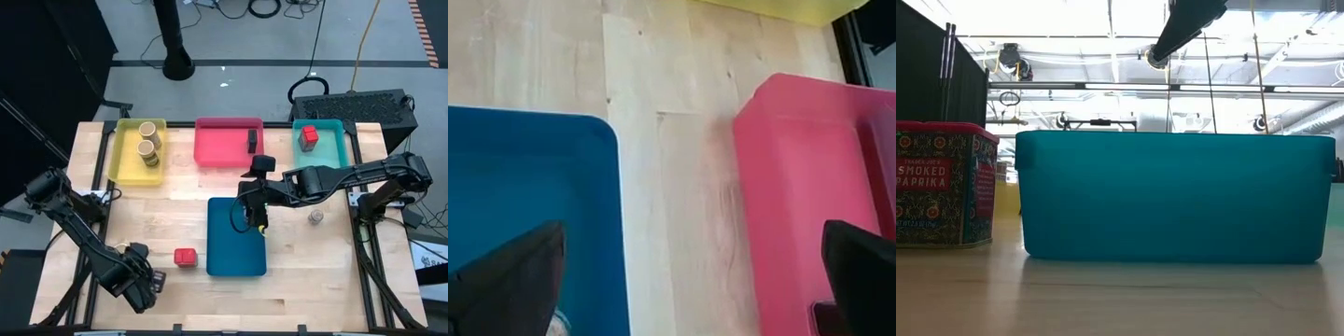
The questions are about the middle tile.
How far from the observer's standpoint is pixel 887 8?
1670 mm

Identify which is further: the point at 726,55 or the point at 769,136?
the point at 726,55

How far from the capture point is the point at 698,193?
0.375 m

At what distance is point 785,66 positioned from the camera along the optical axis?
470 millimetres

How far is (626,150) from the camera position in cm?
35.8

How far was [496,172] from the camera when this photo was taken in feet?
1.007

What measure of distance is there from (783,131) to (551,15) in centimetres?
25.6

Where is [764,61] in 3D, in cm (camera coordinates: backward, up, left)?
(-45.8, 11.8, -10.2)

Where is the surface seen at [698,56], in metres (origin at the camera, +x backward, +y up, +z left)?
(-0.422, 0.114, -0.027)

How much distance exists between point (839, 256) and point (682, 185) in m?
0.273

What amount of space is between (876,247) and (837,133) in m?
0.407

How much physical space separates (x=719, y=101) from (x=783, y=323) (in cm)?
21.2

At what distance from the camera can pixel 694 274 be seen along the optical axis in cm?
35.1

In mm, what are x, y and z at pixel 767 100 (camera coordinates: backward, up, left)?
(-367, 59, -84)

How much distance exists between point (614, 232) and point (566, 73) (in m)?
0.157

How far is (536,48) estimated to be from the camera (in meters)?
0.350

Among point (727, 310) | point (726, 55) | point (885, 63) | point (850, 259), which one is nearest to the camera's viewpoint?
point (850, 259)

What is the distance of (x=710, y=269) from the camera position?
358 millimetres

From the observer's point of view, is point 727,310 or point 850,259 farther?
point 727,310

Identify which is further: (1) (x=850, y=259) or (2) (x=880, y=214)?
(2) (x=880, y=214)

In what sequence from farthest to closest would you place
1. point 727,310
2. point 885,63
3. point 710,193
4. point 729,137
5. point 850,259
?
point 885,63, point 729,137, point 710,193, point 727,310, point 850,259

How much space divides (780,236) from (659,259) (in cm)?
10.1

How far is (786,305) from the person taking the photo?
329 millimetres
